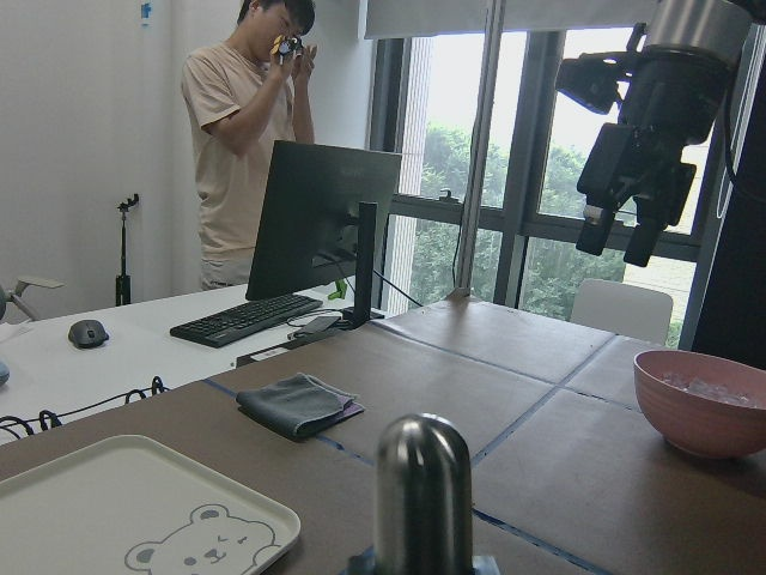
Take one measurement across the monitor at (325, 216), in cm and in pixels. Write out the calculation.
True span ≈ 31.4 cm
Edge pixels: (313, 286), (339, 147)
Span in the image = √((339 - 313)² + (286 - 147)²) = 141 px
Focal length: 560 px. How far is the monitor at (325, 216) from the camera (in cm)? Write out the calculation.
Depth = focal length × true span / span in the image = 560 × 31.4 / 141 = 124.7 cm
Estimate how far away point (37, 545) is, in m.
0.464
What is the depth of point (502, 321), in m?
1.259
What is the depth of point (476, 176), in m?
1.385
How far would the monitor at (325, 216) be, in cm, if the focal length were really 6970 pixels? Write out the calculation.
Depth = focal length × true span / span in the image = 6970 × 31.4 / 141 = 1552.2 cm
